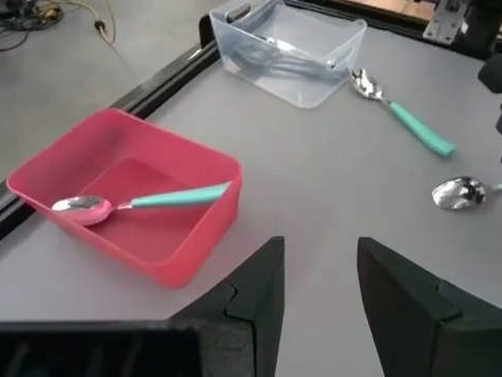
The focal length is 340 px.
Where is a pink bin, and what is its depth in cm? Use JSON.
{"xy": [119, 160], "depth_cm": 40.2}
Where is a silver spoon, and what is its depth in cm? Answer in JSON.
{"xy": [364, 83], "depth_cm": 50.4}
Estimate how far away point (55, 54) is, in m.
2.12
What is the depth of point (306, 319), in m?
0.30
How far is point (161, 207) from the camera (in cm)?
36.3
